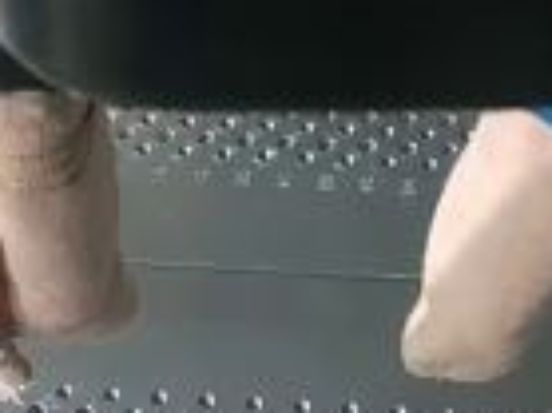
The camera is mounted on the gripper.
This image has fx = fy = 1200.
(1) What is the depth value of the point at (514, 387) (centimetres)?
Solution: 52.6 cm.
(2) What is the depth value of the point at (343, 315) (centimetres)?
Solution: 54.5 cm.
(3) What is the depth value of the point at (287, 387) (centimetres)?
Solution: 51.9 cm.
(4) What is the depth value of the point at (538, 383) (centimetres)?
Solution: 52.7 cm.
(5) What is the depth value of the point at (252, 137) (centimetres)?
Solution: 61.3 cm.
